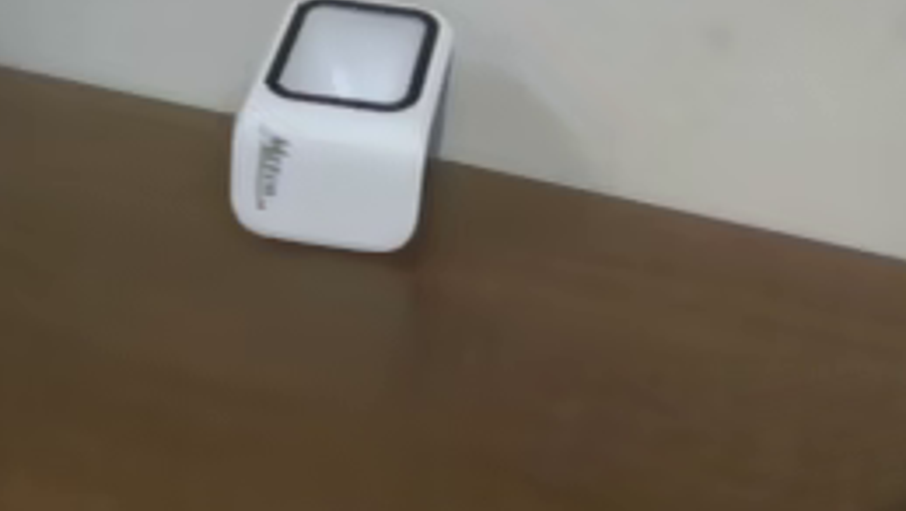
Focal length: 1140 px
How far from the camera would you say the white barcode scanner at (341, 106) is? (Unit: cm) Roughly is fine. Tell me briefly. Looking through the camera, the white barcode scanner at (341, 106) is about 53 cm away.
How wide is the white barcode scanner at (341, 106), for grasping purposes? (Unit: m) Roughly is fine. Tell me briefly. For the white barcode scanner at (341, 106), the width is 0.09 m.
